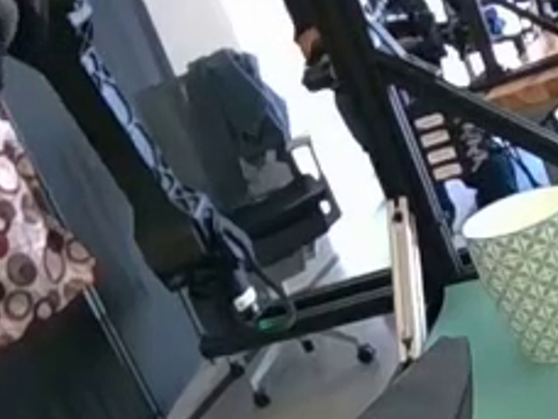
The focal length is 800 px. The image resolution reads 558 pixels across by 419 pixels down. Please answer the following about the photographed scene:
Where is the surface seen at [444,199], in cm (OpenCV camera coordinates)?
(15.0, -0.9, 71.2)

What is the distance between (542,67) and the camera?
1476 millimetres

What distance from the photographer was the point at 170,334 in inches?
97.88

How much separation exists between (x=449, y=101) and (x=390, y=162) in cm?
8.1

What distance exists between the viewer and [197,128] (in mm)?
2385

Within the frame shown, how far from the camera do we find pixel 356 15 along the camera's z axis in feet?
2.195

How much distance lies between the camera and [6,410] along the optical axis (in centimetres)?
207.7

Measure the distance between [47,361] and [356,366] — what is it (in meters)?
0.805

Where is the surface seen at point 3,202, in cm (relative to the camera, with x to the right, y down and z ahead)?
(-65.1, -1.4, 216.3)

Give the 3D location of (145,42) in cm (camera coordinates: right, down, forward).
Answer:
(-39.7, -52.1, 270.5)

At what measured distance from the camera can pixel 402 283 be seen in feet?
2.203

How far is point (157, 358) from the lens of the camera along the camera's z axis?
95.44 inches

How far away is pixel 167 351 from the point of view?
2.463 meters

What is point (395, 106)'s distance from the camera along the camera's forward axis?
67.3 centimetres
